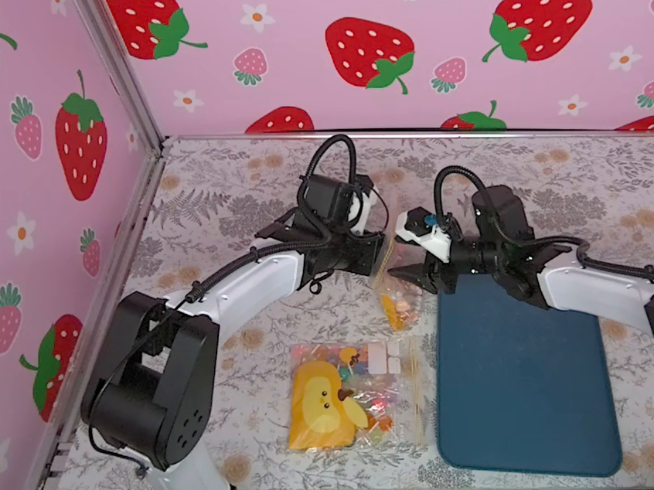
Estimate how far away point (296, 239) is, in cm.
67.8
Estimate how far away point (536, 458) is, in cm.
81.7
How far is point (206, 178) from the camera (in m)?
1.178
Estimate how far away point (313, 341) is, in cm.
94.4
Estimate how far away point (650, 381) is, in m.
0.903
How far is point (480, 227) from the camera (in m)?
0.774
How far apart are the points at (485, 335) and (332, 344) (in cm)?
25.5
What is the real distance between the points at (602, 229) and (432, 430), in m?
0.508
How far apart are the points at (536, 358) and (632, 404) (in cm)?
15.8
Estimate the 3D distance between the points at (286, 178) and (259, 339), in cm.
36.0
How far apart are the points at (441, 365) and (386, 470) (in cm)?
17.7
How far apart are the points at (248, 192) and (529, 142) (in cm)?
61.3
